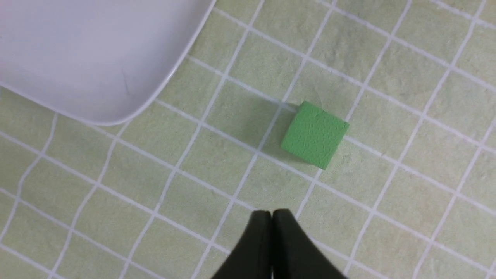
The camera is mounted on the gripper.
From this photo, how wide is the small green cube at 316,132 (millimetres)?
around 34 mm
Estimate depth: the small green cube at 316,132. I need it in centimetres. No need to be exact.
around 23 cm
